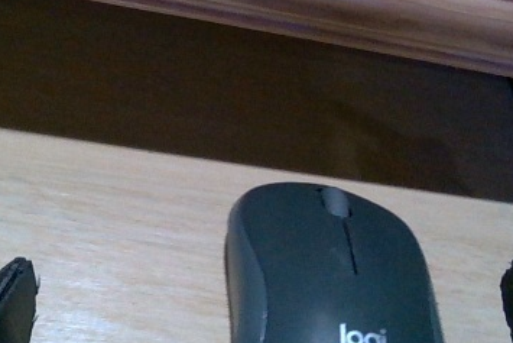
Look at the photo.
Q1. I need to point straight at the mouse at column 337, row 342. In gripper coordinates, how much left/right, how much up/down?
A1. right: 19 mm / down: 32 mm

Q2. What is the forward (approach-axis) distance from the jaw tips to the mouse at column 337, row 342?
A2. 15 mm

